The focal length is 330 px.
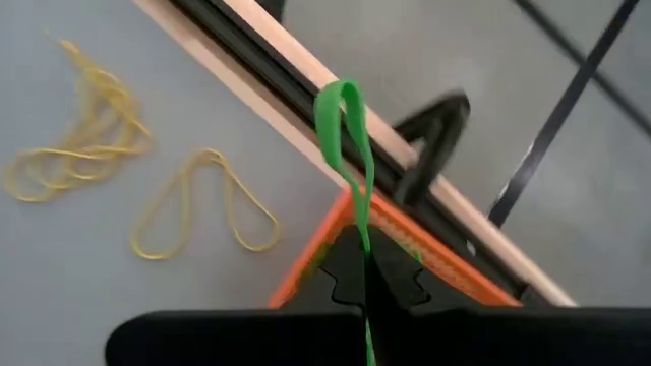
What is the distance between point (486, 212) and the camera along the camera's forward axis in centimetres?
126.0

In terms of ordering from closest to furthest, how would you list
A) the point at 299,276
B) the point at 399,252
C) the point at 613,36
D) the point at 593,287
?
the point at 399,252 → the point at 299,276 → the point at 593,287 → the point at 613,36

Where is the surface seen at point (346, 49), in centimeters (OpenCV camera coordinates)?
(5.8, -49.0, 119.4)

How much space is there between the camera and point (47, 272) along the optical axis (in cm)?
19.7

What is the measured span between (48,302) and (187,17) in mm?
203

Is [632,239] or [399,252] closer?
[399,252]

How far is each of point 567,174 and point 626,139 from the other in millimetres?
396

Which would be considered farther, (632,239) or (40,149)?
(632,239)

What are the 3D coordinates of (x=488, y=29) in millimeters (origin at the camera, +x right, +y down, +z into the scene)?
(655, -643, 1362)

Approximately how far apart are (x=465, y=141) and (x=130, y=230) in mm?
1256

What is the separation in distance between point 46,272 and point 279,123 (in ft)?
0.562

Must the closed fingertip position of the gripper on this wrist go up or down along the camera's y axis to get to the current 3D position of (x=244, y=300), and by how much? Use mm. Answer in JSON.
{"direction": "down", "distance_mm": 59}

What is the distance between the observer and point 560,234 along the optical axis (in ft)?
4.386

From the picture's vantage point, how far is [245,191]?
231mm

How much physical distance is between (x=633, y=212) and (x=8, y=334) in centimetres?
197.3

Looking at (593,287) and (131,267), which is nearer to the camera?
(131,267)

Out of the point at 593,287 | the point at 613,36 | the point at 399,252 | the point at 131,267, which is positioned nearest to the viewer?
the point at 399,252

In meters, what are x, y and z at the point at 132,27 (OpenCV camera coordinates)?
(-0.134, -0.107, 0.223)

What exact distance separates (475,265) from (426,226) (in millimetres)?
51

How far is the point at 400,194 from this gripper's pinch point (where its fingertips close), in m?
0.132

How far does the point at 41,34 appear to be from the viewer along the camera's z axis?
0.685 ft

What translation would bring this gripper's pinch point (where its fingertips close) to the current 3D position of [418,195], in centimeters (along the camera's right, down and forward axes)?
(5.1, -1.1, 12.3)

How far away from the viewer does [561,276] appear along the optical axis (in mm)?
1318

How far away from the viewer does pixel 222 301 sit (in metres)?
0.221

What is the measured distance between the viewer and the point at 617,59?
153.2 cm

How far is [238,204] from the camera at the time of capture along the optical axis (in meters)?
0.229

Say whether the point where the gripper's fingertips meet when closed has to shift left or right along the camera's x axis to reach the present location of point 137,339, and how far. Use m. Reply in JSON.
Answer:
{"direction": "left", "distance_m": 0.031}
